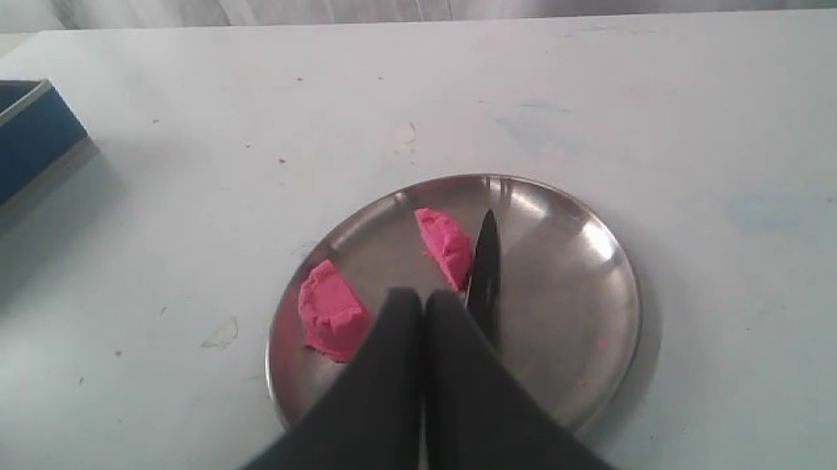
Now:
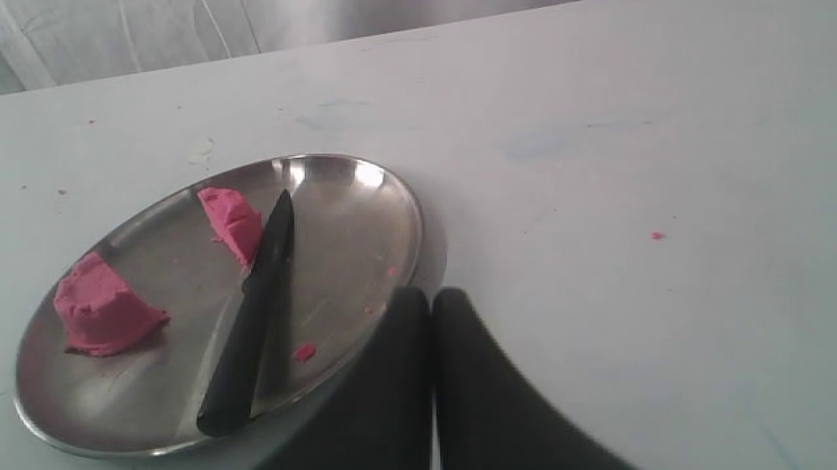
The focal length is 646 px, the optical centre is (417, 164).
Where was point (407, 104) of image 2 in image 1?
[616, 123]
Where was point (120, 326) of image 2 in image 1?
[349, 335]
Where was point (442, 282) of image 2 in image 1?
[654, 365]
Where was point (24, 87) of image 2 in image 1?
[227, 17]
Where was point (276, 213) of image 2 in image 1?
[485, 241]
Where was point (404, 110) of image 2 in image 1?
[611, 131]
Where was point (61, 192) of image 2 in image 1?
[281, 160]
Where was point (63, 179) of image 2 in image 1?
[280, 146]
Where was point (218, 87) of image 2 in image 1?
[416, 60]
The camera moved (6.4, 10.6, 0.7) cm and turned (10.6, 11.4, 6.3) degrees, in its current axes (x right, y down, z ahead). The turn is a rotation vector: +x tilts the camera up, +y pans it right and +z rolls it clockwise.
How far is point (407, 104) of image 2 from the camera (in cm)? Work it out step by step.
In image 1: (616, 123)
Lens distortion: small
Without the rotation = (616, 123) rotated by (-10.6, -11.4, -6.3) degrees = (483, 228)
Disparity in y = 228 - 104 = 124 px
Pixels from centre = 228 - 164 = 64 px
Depth = (focal length · move down - pixels from centre · move ahead) / disparity = (646 · 10.6 - 64 · 0.7) / 124 = (6847.6 - 44.8) / 124 = 6802.8 / 124 = 54.9 cm
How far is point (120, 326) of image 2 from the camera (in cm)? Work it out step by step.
In image 1: (349, 335)
Lens distortion: small
Without the rotation = (349, 335) rotated by (-10.6, -11.4, -6.3) degrees = (233, 497)
Disparity in y = 497 - 326 = 171 px
Pixels from centre = 497 - 164 = 333 px
Depth = (focal length · move down - pixels from centre · move ahead) / disparity = (646 · 10.6 - 333 · 0.7) / 171 = (6847.6 - 233.1) / 171 = 6614.5 / 171 = 38.7 cm
